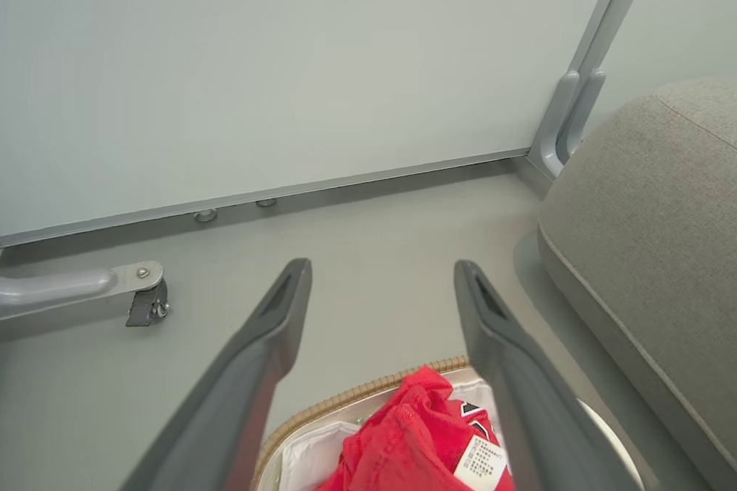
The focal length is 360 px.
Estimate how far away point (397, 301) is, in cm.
55.9
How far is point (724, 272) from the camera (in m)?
0.311
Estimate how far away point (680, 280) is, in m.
0.347
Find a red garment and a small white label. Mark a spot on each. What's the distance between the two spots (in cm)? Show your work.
Red garment: pixel (393, 484), depth ≈ 25.4 cm
Small white label: pixel (480, 467), depth ≈ 22.3 cm
Difference across the image ≈ 6.3 cm
Depth difference = 25.4 − 22.3 = 3.1 cm
Total distance = √(difference across the image² + depth difference²) = √(6.3² + 3.1²) = 7.0 cm
